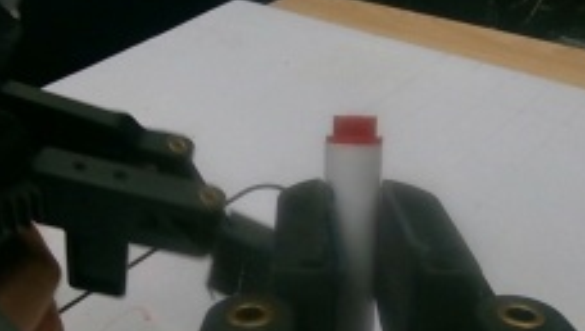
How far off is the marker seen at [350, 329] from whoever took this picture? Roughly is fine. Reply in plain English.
The estimated depth of the marker seen at [350, 329] from the camera is 9 centimetres.
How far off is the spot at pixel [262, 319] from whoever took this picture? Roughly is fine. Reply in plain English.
The estimated depth of the spot at pixel [262, 319] from the camera is 7 centimetres.
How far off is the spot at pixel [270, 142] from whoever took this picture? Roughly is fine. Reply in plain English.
The estimated depth of the spot at pixel [270, 142] from the camera is 39 centimetres.
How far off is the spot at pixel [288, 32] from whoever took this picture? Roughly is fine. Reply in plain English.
The estimated depth of the spot at pixel [288, 32] from the camera is 54 centimetres.
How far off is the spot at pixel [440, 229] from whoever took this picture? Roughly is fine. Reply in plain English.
The estimated depth of the spot at pixel [440, 229] from the camera is 8 centimetres.
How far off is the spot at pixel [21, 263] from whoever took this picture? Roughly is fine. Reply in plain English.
The estimated depth of the spot at pixel [21, 263] from the camera is 15 centimetres.
